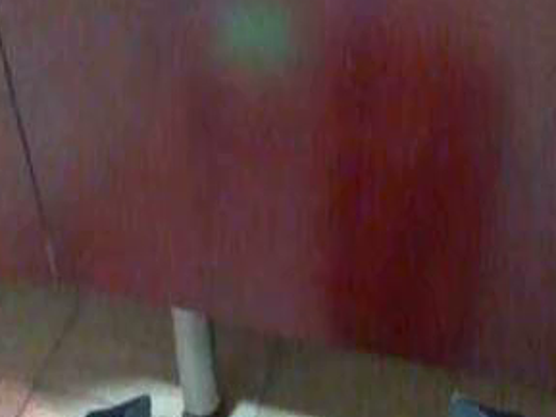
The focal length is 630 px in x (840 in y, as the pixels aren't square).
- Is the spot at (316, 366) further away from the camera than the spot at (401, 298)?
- Yep
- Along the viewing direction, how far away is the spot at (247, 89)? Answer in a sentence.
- I'd say 50.7 cm.
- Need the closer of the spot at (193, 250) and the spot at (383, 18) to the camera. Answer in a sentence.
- The spot at (383, 18) is closer.
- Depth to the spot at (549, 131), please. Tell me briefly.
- Roughly 46.4 cm.
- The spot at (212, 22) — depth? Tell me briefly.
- About 48.8 cm from the camera.
